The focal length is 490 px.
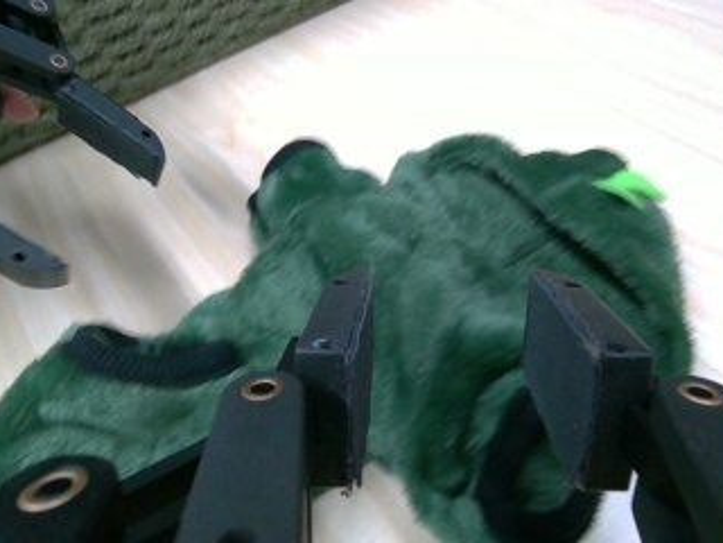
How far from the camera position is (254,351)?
0.171 m

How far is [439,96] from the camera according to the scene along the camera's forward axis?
0.935 feet

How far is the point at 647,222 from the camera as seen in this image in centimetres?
16.9

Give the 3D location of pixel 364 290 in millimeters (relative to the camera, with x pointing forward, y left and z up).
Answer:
(92, -1, -4)

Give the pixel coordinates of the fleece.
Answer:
(455,227)

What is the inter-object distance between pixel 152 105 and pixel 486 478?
304mm

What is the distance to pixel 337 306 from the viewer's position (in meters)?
0.086

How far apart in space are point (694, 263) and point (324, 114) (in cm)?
20.8

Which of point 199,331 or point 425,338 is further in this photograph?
point 199,331

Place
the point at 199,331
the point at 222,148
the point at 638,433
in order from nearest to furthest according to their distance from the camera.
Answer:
the point at 638,433 < the point at 199,331 < the point at 222,148

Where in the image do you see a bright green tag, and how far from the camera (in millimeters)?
(626, 188), 176 millimeters

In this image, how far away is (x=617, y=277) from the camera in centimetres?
16.6

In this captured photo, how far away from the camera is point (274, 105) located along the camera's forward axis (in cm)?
30.4

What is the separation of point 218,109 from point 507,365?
0.253m

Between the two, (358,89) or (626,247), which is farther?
(358,89)

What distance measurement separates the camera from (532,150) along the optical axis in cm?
24.8

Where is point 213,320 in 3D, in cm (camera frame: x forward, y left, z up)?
(17.8, 5.2, -1.7)

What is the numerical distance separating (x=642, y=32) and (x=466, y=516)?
30.7 cm

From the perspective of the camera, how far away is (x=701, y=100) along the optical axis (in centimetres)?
25.0
